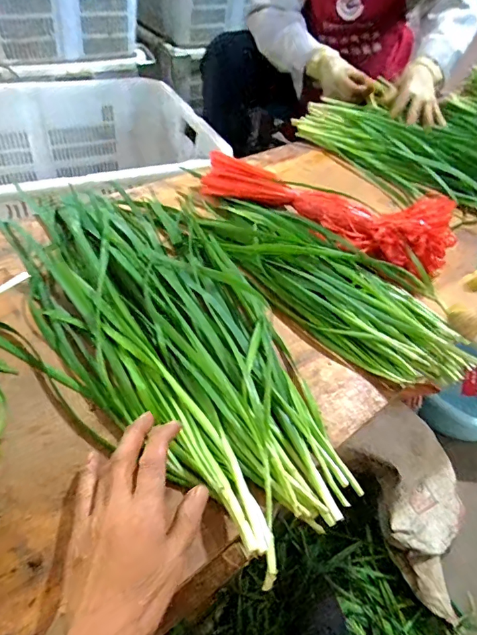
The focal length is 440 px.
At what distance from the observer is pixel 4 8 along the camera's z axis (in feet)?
3.280

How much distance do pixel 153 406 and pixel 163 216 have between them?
29.4 centimetres

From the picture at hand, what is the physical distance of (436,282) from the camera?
0.614 metres

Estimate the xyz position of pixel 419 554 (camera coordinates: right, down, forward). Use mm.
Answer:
(290, 380, 681)

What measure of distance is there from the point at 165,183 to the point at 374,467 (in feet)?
1.880

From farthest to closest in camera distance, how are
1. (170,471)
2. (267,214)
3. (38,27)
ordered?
(38,27)
(267,214)
(170,471)

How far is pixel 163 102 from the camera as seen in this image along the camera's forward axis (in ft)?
3.736

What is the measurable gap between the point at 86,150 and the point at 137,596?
1.170 metres

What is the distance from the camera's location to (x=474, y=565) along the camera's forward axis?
0.763 metres

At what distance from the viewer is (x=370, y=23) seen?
1.039 metres

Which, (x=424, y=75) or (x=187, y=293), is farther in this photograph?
(x=424, y=75)

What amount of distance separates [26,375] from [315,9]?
104.3cm

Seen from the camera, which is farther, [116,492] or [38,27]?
[38,27]

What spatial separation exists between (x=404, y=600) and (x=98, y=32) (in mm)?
1410

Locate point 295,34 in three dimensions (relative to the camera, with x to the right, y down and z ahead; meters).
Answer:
(0.122, -0.609, 0.966)

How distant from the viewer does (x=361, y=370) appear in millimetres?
445

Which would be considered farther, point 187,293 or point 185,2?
point 185,2

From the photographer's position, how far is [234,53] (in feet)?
3.539

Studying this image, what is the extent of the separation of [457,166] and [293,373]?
20.34 inches

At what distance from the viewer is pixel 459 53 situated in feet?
2.809

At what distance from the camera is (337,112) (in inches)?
32.52

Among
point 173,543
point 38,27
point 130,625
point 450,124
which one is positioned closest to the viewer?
point 130,625

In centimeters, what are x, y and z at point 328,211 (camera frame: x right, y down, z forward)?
(11.8, -13.9, 58.1)
